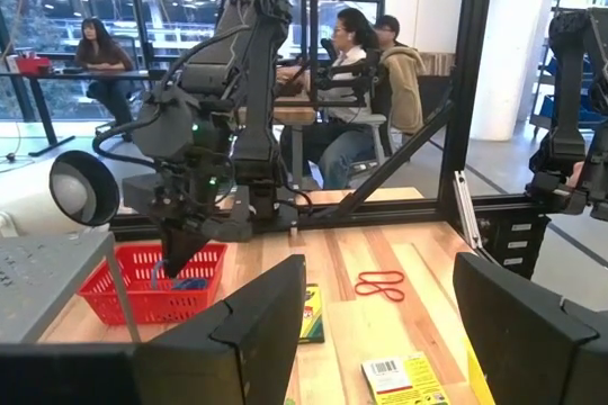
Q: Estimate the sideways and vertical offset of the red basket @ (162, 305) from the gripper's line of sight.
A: Translate 23.8 cm to the left and 20.5 cm down.
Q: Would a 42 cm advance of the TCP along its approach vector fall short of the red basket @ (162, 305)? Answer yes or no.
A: No.
